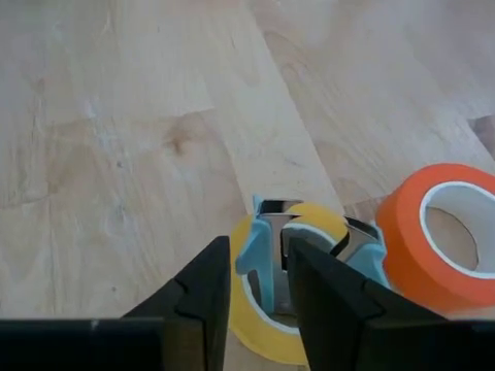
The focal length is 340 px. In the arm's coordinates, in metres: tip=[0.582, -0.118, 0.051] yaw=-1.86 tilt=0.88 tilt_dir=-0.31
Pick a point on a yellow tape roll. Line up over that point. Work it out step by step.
Yellow tape roll: at (276, 313)
Spot straight below the gripper: (253, 259)
Error right in the image ≈ 0.009 m
Error up in the image ≈ -0.017 m
Image right, in the arm's axes = (cos(yaw), sin(yaw)) = (cos(-1.86), sin(-1.86)) = (-0.285, -0.958)
Image up, in the arm's axes = (-sin(yaw), cos(yaw)) = (0.958, -0.285)
Move = error right × image right + error up × image up = 0.009 × (-0.285, -0.958) + (-0.017) × (0.958, -0.285) = (-0.019, -0.004) m
Goal = tip + move = (0.582, -0.118) + (-0.019, -0.004) = (0.563, -0.122) m
Length of the move = √((-0.019)² + (-0.004)²) = 0.019 m
Already lined up (within 0.02 m)? 0.019 < 0.02, so yes
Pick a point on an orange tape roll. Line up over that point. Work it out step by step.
Orange tape roll: at (462, 236)
Spot straight below the gripper: (253, 259)
Error right in the image ≈ 0.105 m
Error up in the image ≈ 0.022 m
Image right, in the arm's axes = (cos(yaw), sin(yaw)) = (cos(-1.86), sin(-1.86)) = (-0.285, -0.958)
Image up, in the arm's axes = (-sin(yaw), cos(yaw)) = (0.958, -0.285)
Move = error right × image right + error up × image up = 0.105 × (-0.285, -0.958) + 0.022 × (0.958, -0.285) = (-0.009, -0.107) m
Goal = tip + move = (0.582, -0.118) + (-0.009, -0.107) = (0.573, -0.225) m
Length of the move = √((-0.009)² + (-0.107)²) = 0.107 m
Already lined up (within 0.02 m)? 0.107 ≥ 0.02, so no
